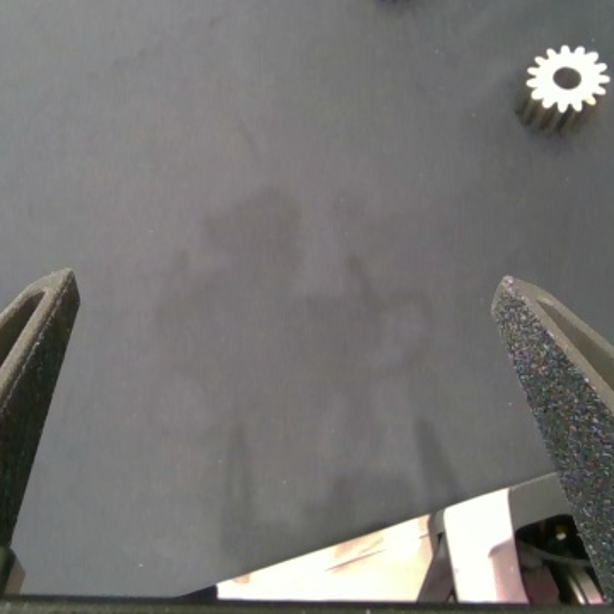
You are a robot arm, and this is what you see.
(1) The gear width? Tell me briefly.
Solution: Around 3.7 centimeters across.
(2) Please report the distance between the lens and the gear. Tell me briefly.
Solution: That's 31.2 centimeters.
